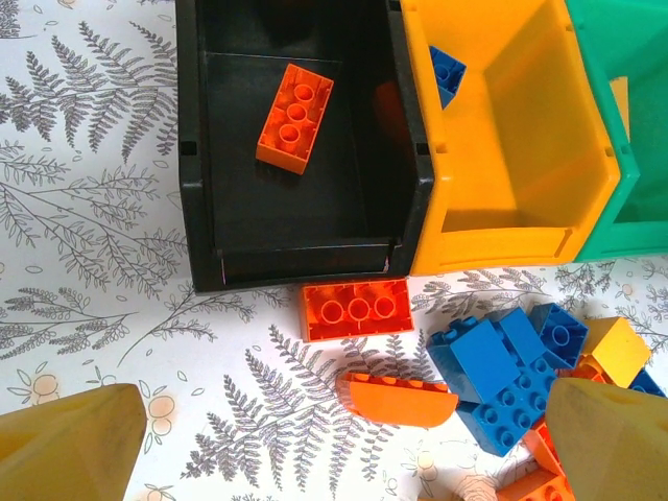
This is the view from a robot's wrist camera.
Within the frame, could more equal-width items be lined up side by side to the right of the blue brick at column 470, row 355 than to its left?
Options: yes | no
no
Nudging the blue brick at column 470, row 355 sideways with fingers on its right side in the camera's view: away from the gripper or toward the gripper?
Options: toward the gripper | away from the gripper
toward the gripper
